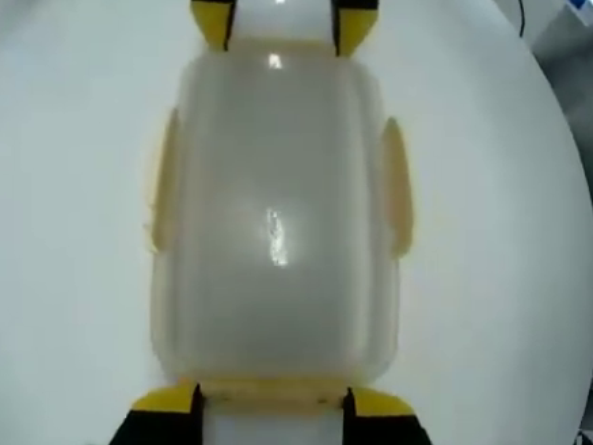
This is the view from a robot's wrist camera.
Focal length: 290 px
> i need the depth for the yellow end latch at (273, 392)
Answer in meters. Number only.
0.109
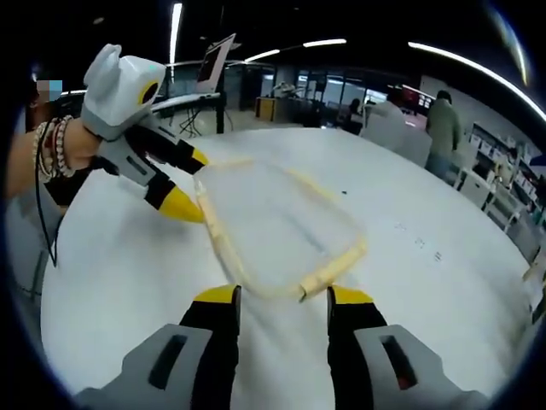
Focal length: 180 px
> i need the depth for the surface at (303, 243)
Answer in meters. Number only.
0.208
